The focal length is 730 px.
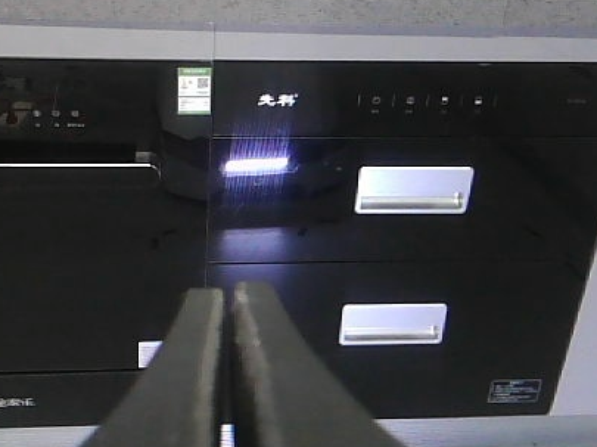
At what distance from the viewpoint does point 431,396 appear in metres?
1.26

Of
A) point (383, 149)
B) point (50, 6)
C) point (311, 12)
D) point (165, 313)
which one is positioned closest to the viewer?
point (50, 6)

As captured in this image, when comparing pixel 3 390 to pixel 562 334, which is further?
pixel 562 334

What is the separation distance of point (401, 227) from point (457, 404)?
14.56 inches

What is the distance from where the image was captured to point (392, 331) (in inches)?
46.27

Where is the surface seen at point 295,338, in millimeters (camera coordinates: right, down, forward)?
(-1, 15, 96)

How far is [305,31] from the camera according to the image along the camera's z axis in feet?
3.04

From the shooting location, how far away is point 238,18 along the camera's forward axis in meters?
0.90

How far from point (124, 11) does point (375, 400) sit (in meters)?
0.73

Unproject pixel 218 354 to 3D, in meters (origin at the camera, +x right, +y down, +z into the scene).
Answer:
(-0.011, 0.018, 0.103)

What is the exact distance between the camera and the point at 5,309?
1067 mm

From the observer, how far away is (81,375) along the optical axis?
115.9 cm

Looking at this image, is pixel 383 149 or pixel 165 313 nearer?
pixel 383 149

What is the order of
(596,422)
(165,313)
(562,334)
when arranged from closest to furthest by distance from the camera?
(165,313), (562,334), (596,422)

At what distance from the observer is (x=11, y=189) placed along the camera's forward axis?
37.92 inches

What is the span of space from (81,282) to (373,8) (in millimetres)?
565

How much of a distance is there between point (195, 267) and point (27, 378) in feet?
1.06

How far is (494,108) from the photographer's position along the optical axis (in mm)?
994

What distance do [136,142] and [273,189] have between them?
206mm

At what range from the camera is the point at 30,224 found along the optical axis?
100.3 cm

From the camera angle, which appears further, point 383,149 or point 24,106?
point 383,149

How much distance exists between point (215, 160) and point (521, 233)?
0.45 metres

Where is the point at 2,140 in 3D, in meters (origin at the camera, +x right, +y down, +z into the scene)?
(-0.391, -0.107, 0.941)
